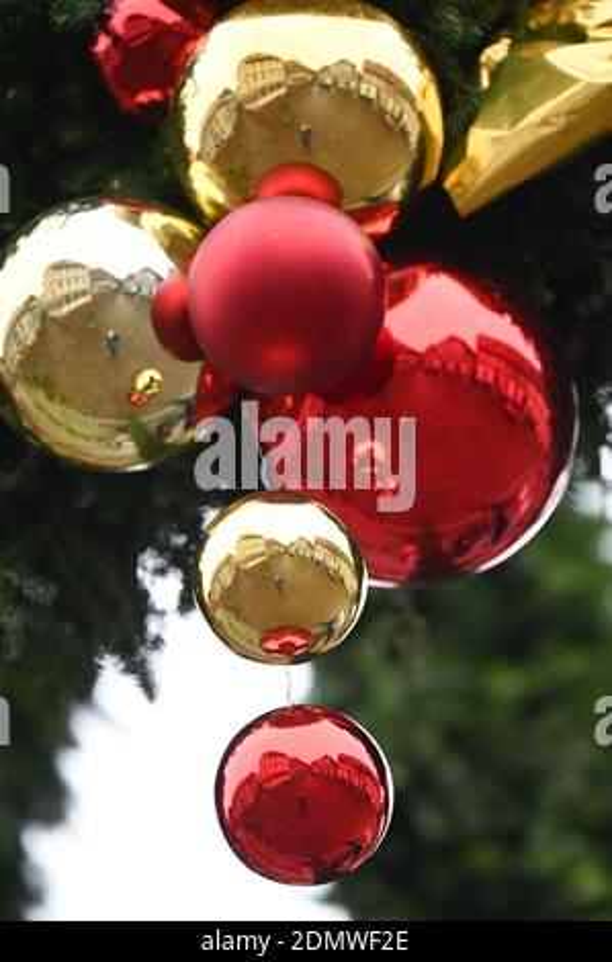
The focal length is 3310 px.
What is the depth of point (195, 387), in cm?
164.8
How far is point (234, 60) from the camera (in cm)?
162.0
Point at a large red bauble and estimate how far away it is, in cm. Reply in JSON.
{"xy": [457, 430], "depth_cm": 166.1}
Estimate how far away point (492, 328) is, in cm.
166.6
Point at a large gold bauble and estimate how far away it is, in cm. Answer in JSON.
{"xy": [279, 578], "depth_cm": 161.2}
